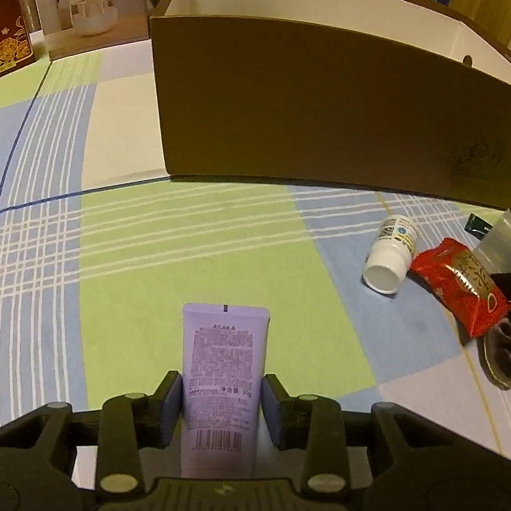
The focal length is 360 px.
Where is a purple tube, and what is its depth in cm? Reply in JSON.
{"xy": [224, 338], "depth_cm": 13.3}
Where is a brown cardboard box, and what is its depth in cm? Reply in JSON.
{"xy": [340, 89], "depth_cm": 17.1}
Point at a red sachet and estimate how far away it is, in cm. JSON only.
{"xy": [448, 267], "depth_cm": 18.5}
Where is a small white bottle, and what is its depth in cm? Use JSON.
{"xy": [392, 250], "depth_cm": 18.6}
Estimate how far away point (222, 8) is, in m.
0.302
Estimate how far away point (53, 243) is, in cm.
21.3
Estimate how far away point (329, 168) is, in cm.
23.0
